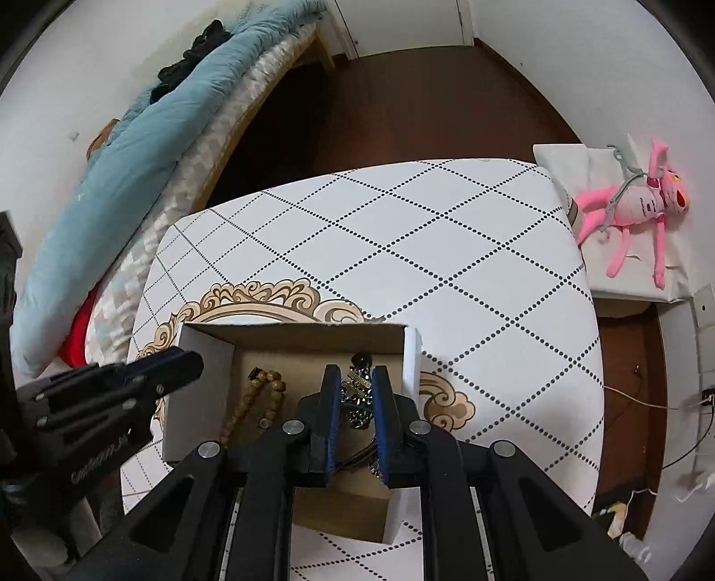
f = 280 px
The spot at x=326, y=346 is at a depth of 20.3cm.
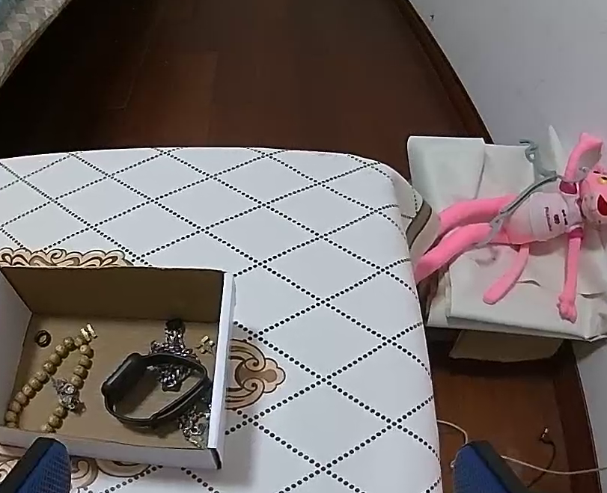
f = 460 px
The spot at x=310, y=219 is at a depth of 42.9cm.
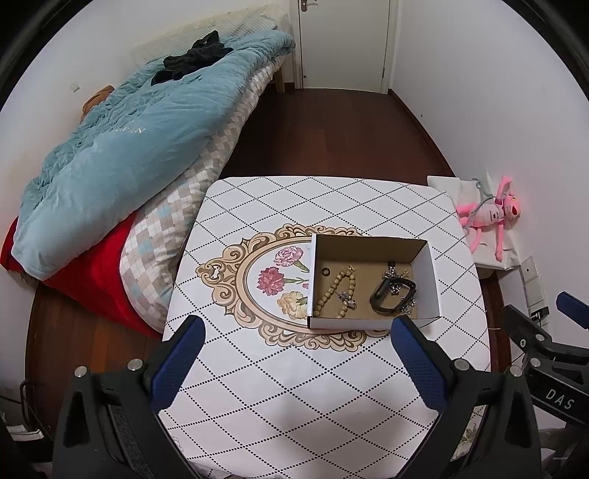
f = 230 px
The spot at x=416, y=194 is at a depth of 44.1cm.
